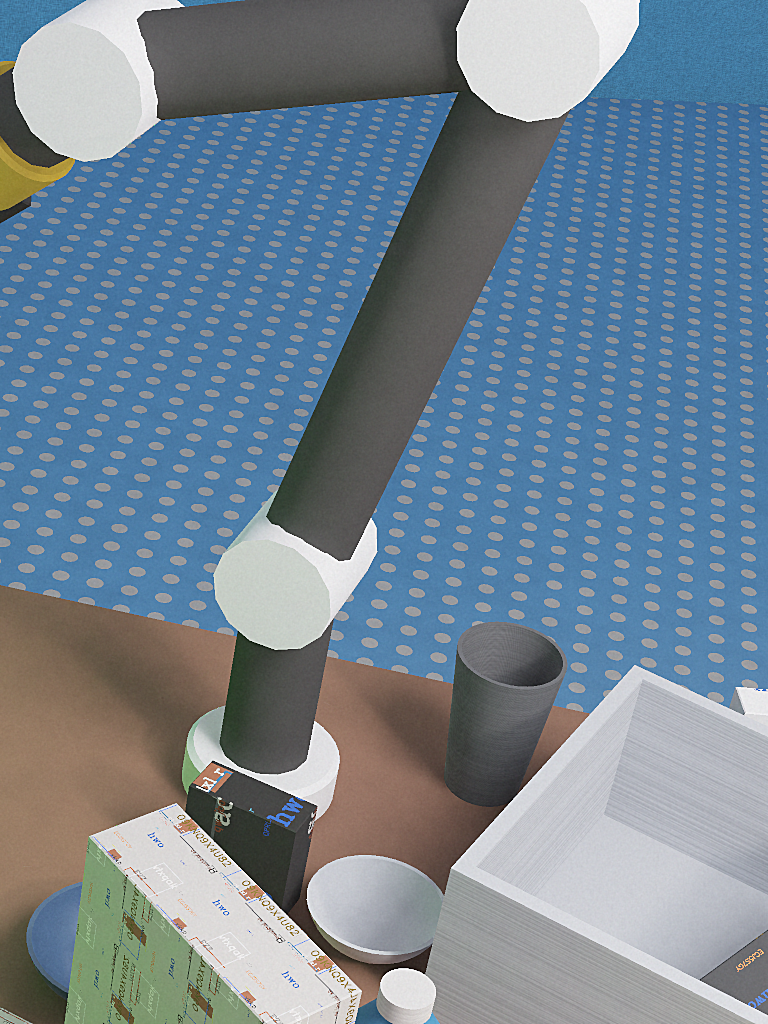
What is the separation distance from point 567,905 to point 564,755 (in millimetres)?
120

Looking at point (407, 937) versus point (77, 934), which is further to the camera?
point (407, 937)

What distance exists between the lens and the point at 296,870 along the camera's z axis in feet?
4.56

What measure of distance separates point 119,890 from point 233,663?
326mm

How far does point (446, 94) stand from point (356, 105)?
250 millimetres

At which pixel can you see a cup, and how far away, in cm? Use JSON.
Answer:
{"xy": [497, 710], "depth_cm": 147.6}

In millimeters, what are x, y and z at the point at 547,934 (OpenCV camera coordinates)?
(92, 239, 1271)

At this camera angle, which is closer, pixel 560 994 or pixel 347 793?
pixel 560 994

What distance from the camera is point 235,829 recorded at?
4.511 ft

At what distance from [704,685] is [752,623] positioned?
20.3 centimetres

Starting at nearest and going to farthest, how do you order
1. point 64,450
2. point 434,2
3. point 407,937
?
point 434,2
point 407,937
point 64,450

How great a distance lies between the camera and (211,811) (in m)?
1.38

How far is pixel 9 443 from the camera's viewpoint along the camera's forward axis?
3490 mm

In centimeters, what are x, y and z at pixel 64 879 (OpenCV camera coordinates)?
(-19.9, 22.9, 140.0)

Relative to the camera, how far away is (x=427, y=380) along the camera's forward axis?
51.20 inches

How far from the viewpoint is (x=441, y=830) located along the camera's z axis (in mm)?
1501

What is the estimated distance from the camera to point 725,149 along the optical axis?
5025 mm

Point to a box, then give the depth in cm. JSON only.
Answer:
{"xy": [255, 828], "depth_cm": 136.8}

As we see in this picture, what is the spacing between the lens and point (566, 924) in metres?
1.26
